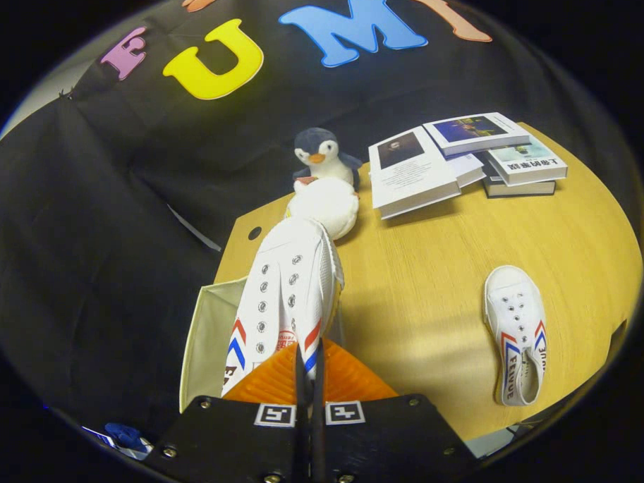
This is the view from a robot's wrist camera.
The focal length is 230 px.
Give the depth of pixel (469, 123) relative to the camera. Report lengths in centimetres.

41.2 centimetres

Distance from camera: which is greater, pixel (427, 201) or the round white plush ball at pixel (328, 205)?

the round white plush ball at pixel (328, 205)

Camera distance of the wooden table at pixel (429, 300), in centimetres?

32.8 centimetres

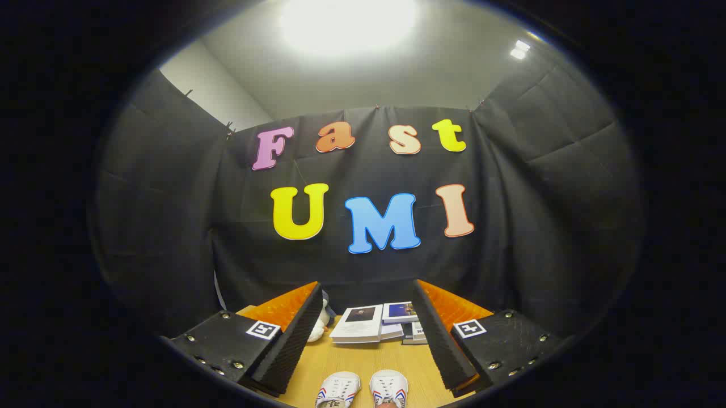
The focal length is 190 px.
Give the depth of pixel (361, 137) relative to the camera. Report lengths in centimetres.

102.2 centimetres

Distance from camera: which is greater, pixel (246, 246) or pixel (522, 203)?

pixel (246, 246)

Camera distance of pixel (229, 215), in centimetres?

92.1 centimetres

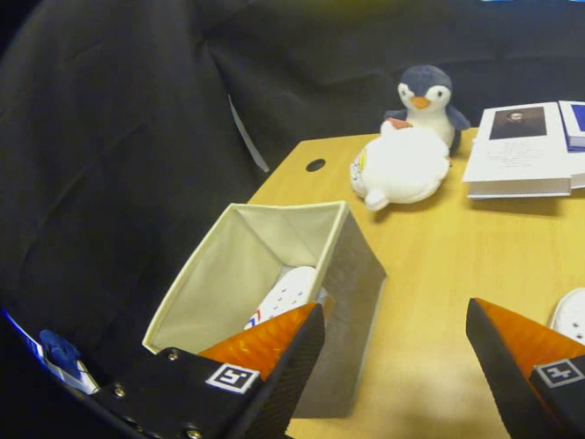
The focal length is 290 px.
Give the depth of the white plush at pixel (400, 167) relative to the camera. Report lengths in centimetres.

43.1 centimetres

Distance from camera: which is greater, the wooden table at pixel (492, 253) or the penguin plush at pixel (426, 100)?

the penguin plush

Camera distance of the grey fabric storage box at pixel (351, 279), in centimetres?

30.9 centimetres

